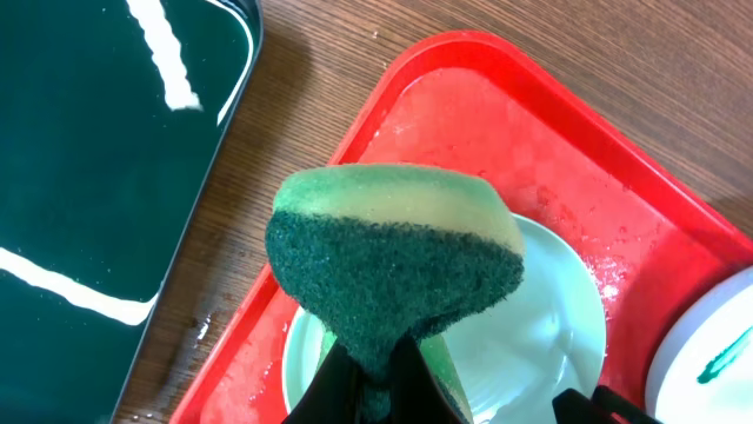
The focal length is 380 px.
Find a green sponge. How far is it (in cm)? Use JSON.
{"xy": [395, 239], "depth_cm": 6.9}
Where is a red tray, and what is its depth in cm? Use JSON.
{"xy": [468, 112], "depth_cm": 20.3}
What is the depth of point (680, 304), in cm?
24.8
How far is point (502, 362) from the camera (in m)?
0.233
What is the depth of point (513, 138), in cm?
20.9
